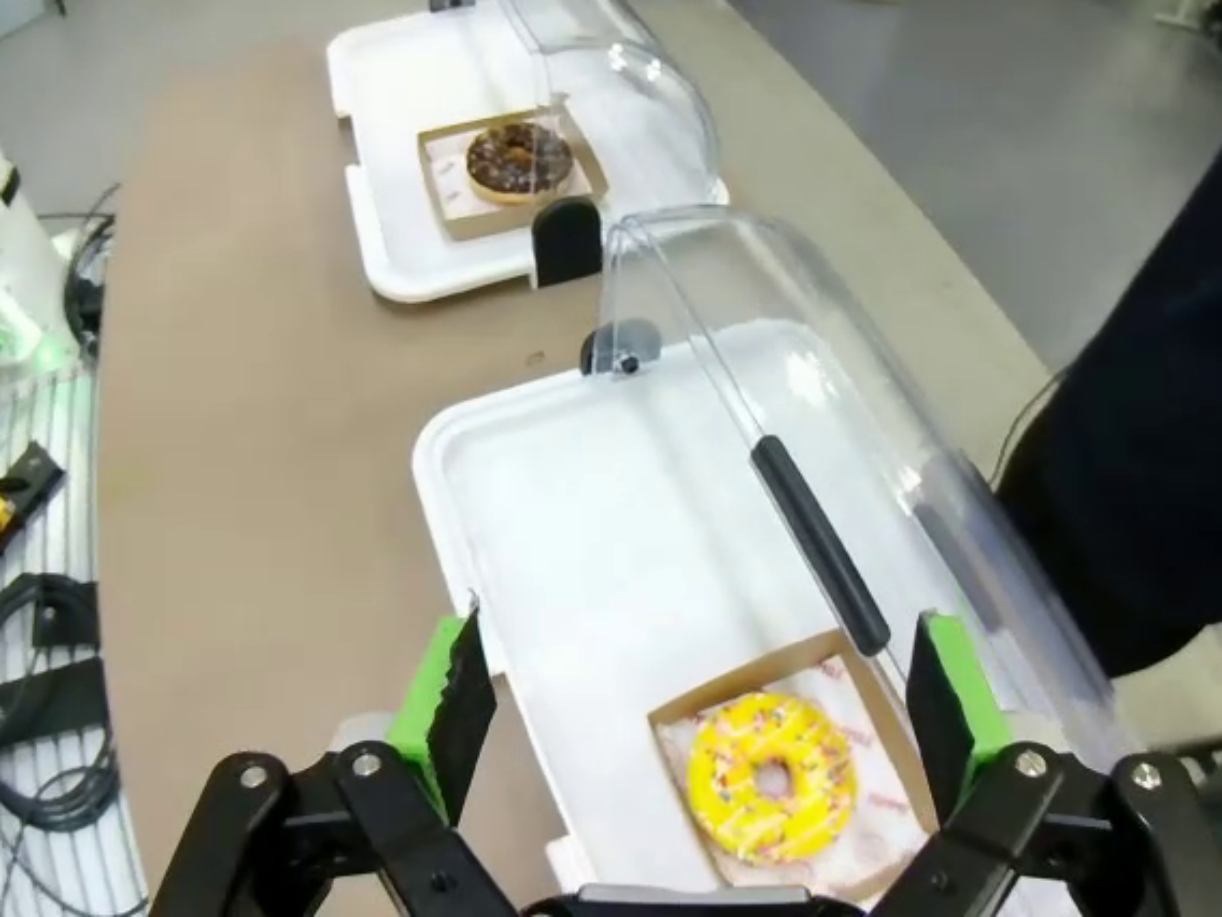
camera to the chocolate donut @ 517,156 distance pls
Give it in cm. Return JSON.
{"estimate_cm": 63.6}

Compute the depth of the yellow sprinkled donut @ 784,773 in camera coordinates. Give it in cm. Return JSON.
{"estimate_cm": 38.7}

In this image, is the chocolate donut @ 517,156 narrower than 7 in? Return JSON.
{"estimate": true}

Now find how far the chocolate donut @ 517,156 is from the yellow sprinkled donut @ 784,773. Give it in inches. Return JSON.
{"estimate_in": 20.6}

